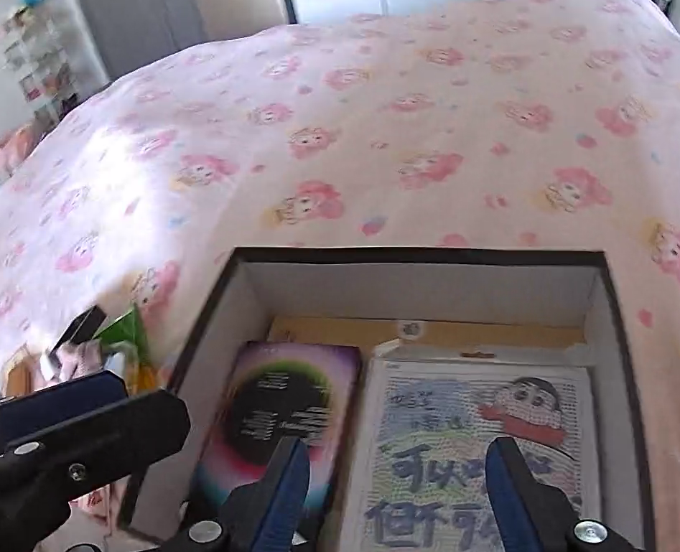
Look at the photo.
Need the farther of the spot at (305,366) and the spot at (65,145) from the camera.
spot at (65,145)
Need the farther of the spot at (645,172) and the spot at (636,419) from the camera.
spot at (645,172)
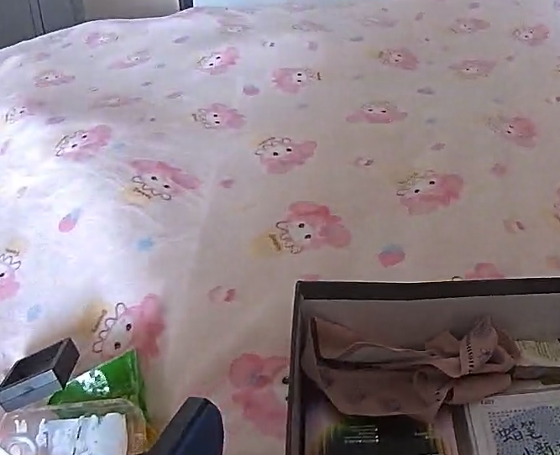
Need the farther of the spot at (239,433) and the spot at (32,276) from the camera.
spot at (32,276)
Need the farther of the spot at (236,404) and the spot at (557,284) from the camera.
spot at (236,404)
